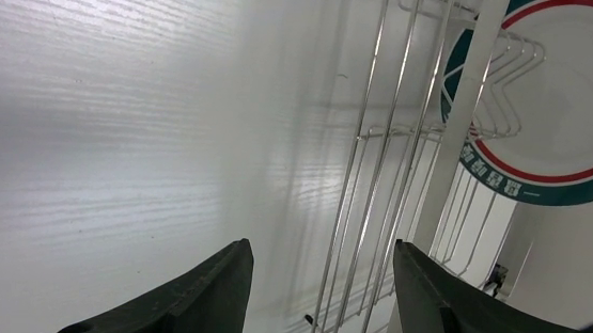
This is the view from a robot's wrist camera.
How far is the fingertip position from the dish rack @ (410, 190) (cm)? roughly 32.5 cm
